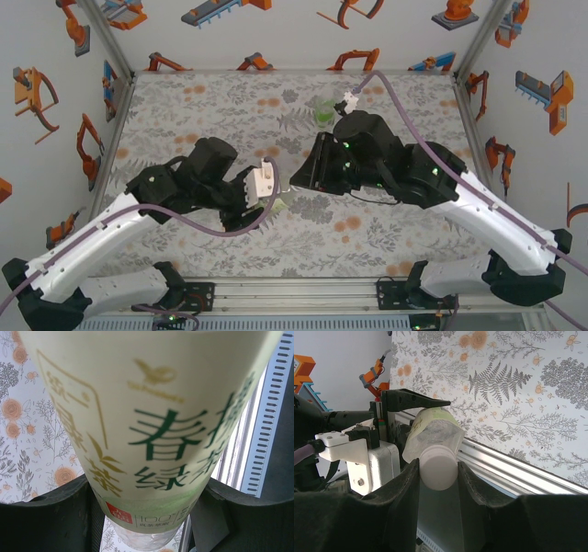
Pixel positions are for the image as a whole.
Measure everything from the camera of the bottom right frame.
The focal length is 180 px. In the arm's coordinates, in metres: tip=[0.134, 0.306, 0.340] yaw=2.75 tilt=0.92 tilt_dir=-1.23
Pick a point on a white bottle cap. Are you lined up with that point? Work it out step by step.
White bottle cap: at (438, 468)
Going straight down, the gripper lands at: (439, 464)
Gap right in the image ≈ 0.010 m
Gap up in the image ≈ 0.002 m
Image right, in the arm's axes = (cos(yaw), sin(yaw)) = (cos(2.75), sin(2.75)) = (-0.924, 0.382)
Image up, in the arm's axes = (-sin(yaw), cos(yaw)) = (-0.382, -0.924)
Move = gap right * image right + gap up * image up = 0.010 * (-0.924, 0.382) + 0.002 * (-0.382, -0.924) = (-0.010, 0.002) m
Target = tip + move = (0.134, 0.306) + (-0.010, 0.002) = (0.124, 0.308) m
Distance to move = sqrt((-0.010)^2 + 0.002^2) = 0.010 m
Lined up (within 0.02 m)? 0.010 < 0.02, so yes
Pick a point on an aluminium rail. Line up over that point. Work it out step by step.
Aluminium rail: at (514, 469)
Going straight down, the gripper lands at: (439, 464)
Gap right in the image ≈ -0.049 m (as if seen from straight overhead; perspective puts the point's pixel right of the landing spot)
Gap up in the image ≈ -0.121 m
Image right, in the arm's axes = (cos(yaw), sin(yaw)) = (cos(2.75), sin(2.75)) = (-0.924, 0.382)
Image up, in the arm's axes = (-sin(yaw), cos(yaw)) = (-0.382, -0.924)
Move = gap right * image right + gap up * image up = -0.049 * (-0.924, 0.382) + (-0.121) * (-0.382, -0.924) = (0.091, 0.093) m
Target = tip + move = (0.134, 0.306) + (0.091, 0.093) = (0.225, 0.399) m
Distance to move = sqrt(0.091^2 + 0.093^2) = 0.130 m
Lined up before the move (within 0.02 m)? 0.130 >= 0.02, so no
